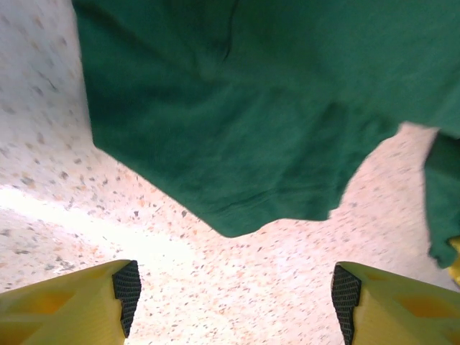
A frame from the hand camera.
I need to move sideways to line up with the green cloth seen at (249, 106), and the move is 0.8 cm to the right.
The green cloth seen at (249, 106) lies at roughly 15.6 cm from the camera.
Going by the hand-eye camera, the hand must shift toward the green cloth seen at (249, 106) up.
